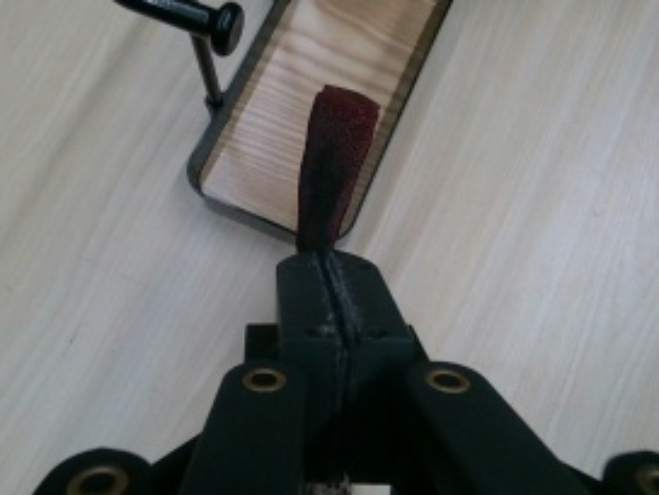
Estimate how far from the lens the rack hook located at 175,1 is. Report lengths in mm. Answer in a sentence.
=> Relative to the camera, the rack hook located at 175,1 sits at a depth of 133 mm.
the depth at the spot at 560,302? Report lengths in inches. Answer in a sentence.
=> The spot at 560,302 lies at roughly 12 in from the camera.
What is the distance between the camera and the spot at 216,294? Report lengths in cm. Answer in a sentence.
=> From the lens, the spot at 216,294 is about 30 cm away.
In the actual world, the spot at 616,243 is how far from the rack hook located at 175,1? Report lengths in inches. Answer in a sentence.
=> The distance of the spot at 616,243 from the rack hook located at 175,1 is about 11 in.
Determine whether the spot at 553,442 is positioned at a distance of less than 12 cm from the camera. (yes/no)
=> No.
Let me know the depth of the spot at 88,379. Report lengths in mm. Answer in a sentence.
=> The distance from the camera to the spot at 88,379 is 288 mm.
